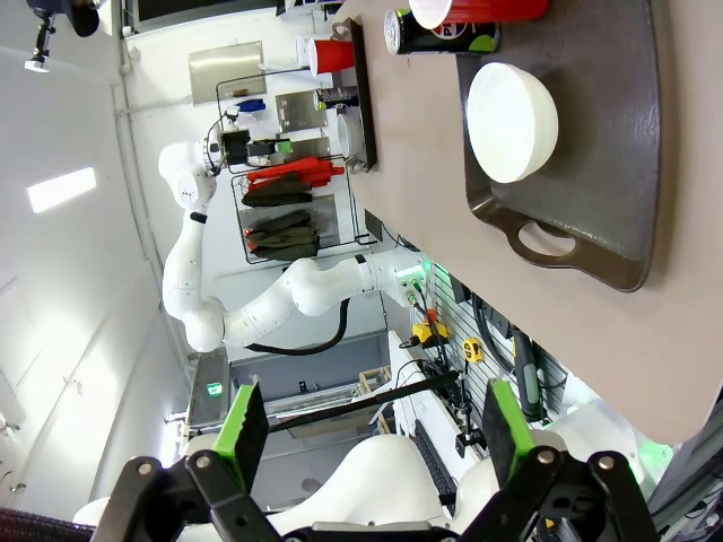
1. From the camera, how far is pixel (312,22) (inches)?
146 in
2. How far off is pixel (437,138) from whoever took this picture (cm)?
60 cm
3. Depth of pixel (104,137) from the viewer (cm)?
298 cm
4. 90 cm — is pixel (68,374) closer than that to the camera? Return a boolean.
False
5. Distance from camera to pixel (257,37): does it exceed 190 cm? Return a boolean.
True
